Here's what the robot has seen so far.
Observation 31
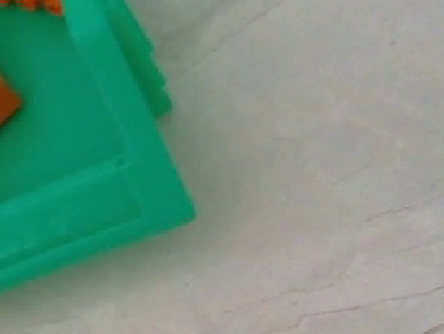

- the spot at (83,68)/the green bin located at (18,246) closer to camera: the green bin located at (18,246)
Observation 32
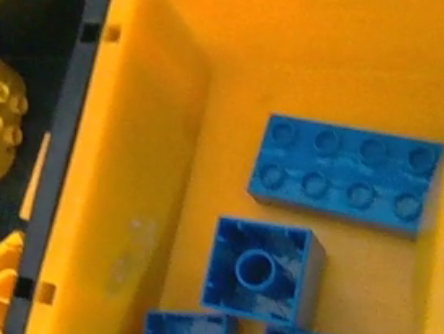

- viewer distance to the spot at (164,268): 260 mm
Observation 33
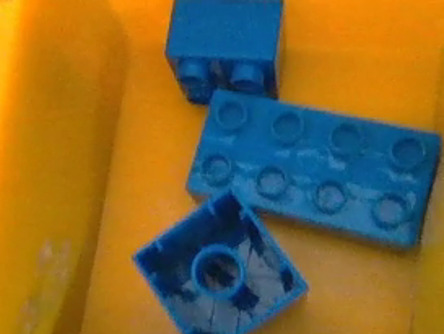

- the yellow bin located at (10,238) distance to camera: 147 mm
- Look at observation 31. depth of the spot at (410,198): 211 mm
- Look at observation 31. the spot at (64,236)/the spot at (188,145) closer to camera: the spot at (64,236)
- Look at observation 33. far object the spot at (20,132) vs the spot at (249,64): the spot at (249,64)
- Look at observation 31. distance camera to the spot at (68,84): 259 mm
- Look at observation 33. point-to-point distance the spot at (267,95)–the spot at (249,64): 16 mm
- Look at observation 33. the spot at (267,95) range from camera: 197 mm
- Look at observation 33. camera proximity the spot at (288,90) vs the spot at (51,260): the spot at (51,260)
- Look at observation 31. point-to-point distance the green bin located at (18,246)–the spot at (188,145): 74 mm
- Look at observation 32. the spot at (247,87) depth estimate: 278 mm
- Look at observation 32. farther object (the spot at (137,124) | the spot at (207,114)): the spot at (207,114)
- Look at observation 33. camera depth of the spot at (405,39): 196 mm
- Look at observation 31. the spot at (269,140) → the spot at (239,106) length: 18 mm
